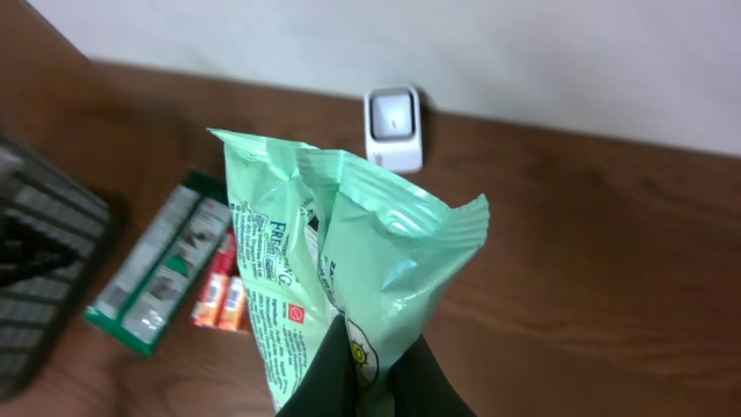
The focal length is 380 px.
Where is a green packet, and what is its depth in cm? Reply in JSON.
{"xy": [132, 308], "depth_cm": 59.2}
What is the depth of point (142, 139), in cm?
75.8
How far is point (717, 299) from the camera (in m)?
0.49
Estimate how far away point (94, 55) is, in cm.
89.4
